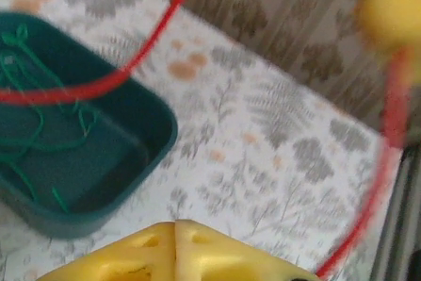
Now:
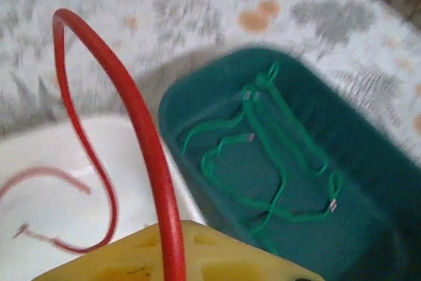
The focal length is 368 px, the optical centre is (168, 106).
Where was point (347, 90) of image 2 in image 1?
[110, 50]
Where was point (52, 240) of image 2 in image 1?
out of view
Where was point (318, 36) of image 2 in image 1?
[88, 13]
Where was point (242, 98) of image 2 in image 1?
[2, 62]
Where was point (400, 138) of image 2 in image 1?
[156, 80]
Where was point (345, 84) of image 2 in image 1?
[108, 45]
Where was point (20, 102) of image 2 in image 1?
out of view
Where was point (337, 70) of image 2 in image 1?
[102, 36]
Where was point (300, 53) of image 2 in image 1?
[69, 26]
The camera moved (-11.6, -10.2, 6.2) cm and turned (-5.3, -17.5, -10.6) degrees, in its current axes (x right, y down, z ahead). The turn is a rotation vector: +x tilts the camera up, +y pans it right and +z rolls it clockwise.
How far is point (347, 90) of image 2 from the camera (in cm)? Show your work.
Match in image 1: (110, 50)
Lens distortion: small
With the camera's turn undone = (110, 50) rotated by (5.3, 17.5, 10.6) degrees = (238, 15)
Shift in x = 238 − 347 = -109 px
Pixels from centre = 238 − 168 = 70 px
Depth = (focal length × move right − pixels from centre × move ahead) / shift = (368 × (-11.6) − 70 × 6.2) / (-109) = (-4268.8 − 434) / (-109) = -4702.8 / (-109) = 43.1 cm
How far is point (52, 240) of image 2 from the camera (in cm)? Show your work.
Match in image 1: out of view, so can't triangulate
Depth ≈ 28.0 cm
